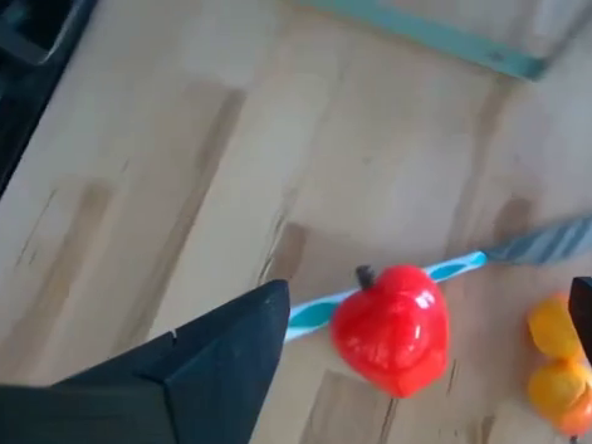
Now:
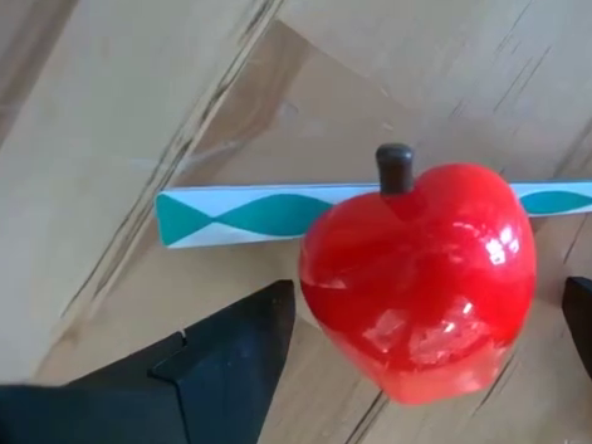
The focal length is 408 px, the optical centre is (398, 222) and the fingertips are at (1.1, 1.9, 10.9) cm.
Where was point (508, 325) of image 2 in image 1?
[439, 339]
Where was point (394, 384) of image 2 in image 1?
[394, 385]
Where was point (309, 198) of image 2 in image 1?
[329, 302]
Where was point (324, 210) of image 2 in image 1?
[336, 306]
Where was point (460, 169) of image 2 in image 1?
[396, 267]
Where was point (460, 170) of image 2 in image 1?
[396, 268]
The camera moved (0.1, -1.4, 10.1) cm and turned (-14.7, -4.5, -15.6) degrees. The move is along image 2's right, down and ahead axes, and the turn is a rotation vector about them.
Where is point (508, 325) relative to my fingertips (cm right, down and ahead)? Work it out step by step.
Same point in image 1: (439, 339)
Lens distortion: small
Corrected for the turn = (439, 339) rotated by (14.7, 4.5, 15.6) degrees = (451, 244)
Parallax in y = 244 - 325 = -81 px
Pixels from centre = 244 - 222 = 22 px
Depth = (focal length · move down - pixels from centre · move ahead) / parallax = (408 · (-1.4) - 22 · 10.1) / (-81) = (-571.2 - 222.2) / (-81) = -793.4 / (-81) = 9.8 cm
Right of the camera = (x - centre x) · depth / focal length = (508 - 398) · 9.8 / 408 = 2.6 cm
Down from the camera = (y - centre y) · depth / focal length = (325 - 222) · 9.8 / 408 = 2.5 cm
From the fingertips = (right, down, depth) - fingertips = (2.6, 2.5, 9.8) - (1.1, 1.9, 10.9) = (1.5, 0.6, -1.1) cm
Would the fingertips close on that exact spot? yes
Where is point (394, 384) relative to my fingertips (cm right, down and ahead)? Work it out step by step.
Same point in image 1: (394, 385)
Lens distortion: small
Corrected for the turn = (394, 385) rotated by (14.7, 4.5, 15.6) degrees = (398, 271)
Parallax in y = 271 - 384 = -113 px
Pixels from centre = 271 - 222 = 49 px
Depth = (focal length · move down - pixels from centre · move ahead) / parallax = (408 · (-1.4) - 49 · 10.1) / (-113) = (-571.2 - 494.9) / (-113) = -1066.1 / (-113) = 9.4 cm
Right of the camera = (x - centre x) · depth / focal length = (394 - 398) · 9.4 / 408 = -0.1 cm
Down from the camera = (y - centre y) · depth / focal length = (384 - 222) · 9.4 / 408 = 3.7 cm
From the fingertips = (right, down, depth) - fingertips = (-0.1, 3.7, 9.4) - (1.1, 1.9, 10.9) = (-1.2, 1.8, -1.5) cm
Would the fingertips close on that exact spot? maybe
